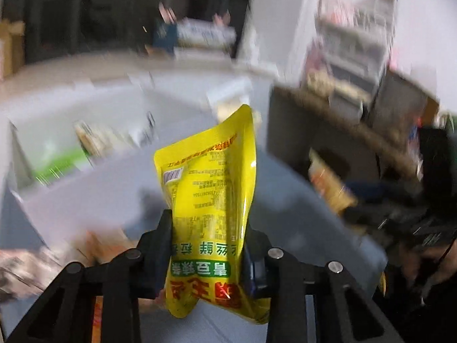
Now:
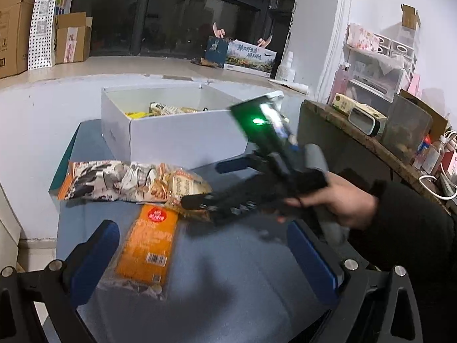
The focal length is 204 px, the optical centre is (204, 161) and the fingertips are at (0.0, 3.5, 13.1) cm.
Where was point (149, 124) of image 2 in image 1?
[52, 199]
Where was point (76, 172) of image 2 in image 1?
out of view
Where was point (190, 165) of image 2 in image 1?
[132, 218]
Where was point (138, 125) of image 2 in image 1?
[35, 205]
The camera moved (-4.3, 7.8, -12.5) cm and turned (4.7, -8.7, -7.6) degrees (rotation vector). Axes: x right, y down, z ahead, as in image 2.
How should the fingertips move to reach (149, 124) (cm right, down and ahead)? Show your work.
In image 1: (52, 199)
Lens distortion: significant, but it mostly cancels in the depth
With the camera's turn undone = (52, 199) rotated by (-4.7, 8.7, 7.6) degrees = (90, 195)
Disparity in y = 195 - 124 = 71 px
Pixels from centre = 195 - 161 = 34 px
Depth = (focal length · move down - pixels from centre · move ahead) / disparity = (204 · 7.8 - 34 · (-12.5)) / 71 = (1591.2 - (-425)) / 71 = 2016.2 / 71 = 28.4 cm
Right of the camera ≈ -7.9 cm
Down from the camera ≈ -5.3 cm
Offset = (right, down, depth) - fingertips = (-7.9, -5.3, 28.4) - (0.0, 3.5, 13.1) = (-7.9, -8.8, 15.3) cm
Between the fingers? no
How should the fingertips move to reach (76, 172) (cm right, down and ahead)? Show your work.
In image 1: out of view, so can't triangulate
Depth by eye ≈ 25.0 cm
Right of the camera ≈ -18.3 cm
Down from the camera ≈ 1.6 cm
Offset = (right, down, depth) - fingertips = (-18.3, 1.6, 25.0) - (0.0, 3.5, 13.1) = (-18.3, -1.9, 11.9) cm
Between the fingers? no
